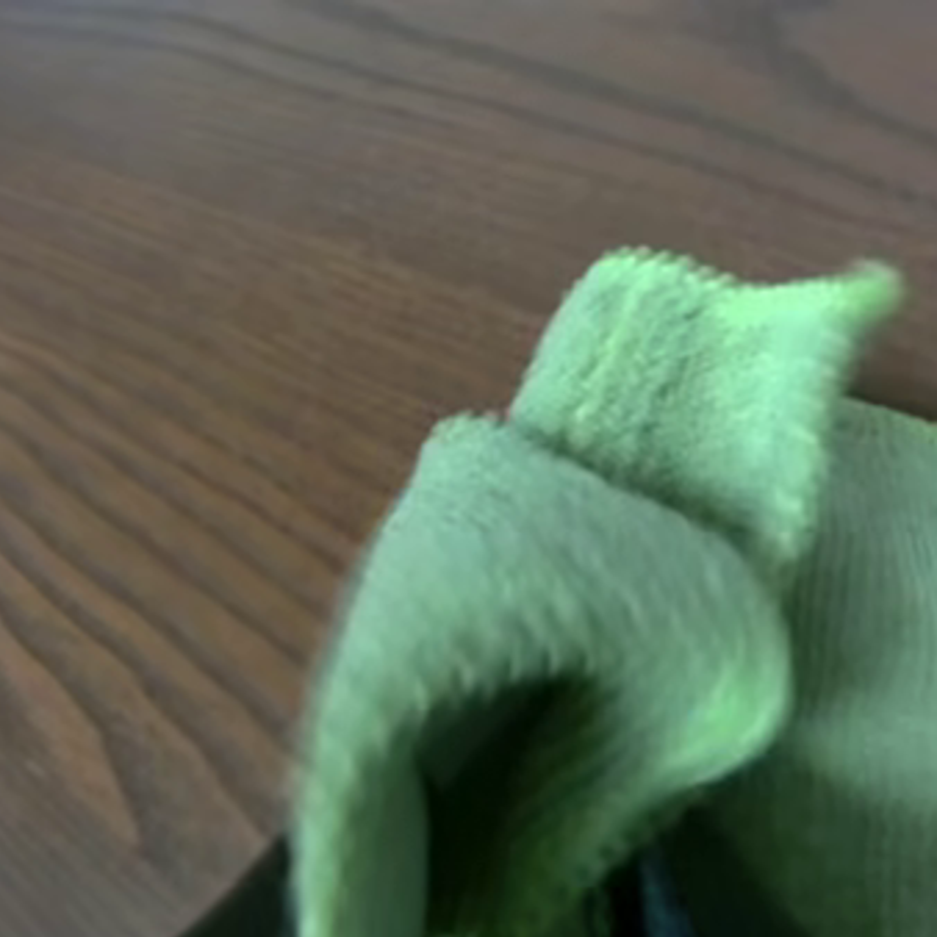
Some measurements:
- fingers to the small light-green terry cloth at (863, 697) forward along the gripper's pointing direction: 0.04 metres
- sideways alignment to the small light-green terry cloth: right by 0.06 metres
